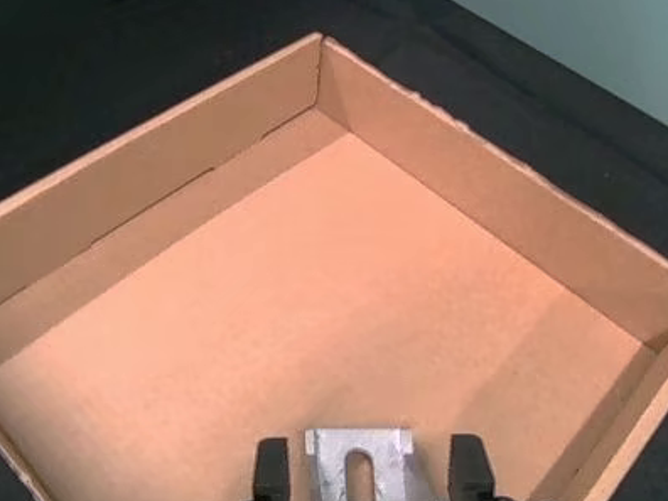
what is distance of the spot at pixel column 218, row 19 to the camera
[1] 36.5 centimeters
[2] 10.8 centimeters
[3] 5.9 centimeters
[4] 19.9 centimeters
[1]

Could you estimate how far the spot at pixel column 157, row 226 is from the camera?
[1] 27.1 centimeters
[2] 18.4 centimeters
[1]

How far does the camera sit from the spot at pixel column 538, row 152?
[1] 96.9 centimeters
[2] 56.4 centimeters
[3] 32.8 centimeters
[3]

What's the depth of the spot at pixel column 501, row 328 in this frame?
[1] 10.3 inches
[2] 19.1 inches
[1]

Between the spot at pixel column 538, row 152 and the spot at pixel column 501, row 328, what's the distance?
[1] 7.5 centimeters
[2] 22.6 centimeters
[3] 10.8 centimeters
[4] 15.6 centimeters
[3]

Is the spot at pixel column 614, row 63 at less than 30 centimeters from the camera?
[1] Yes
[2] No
[2]

